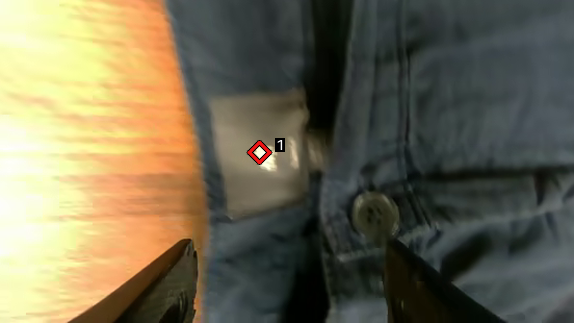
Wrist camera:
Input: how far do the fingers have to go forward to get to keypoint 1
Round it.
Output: 1 inch
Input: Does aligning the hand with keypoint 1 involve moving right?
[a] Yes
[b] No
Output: b
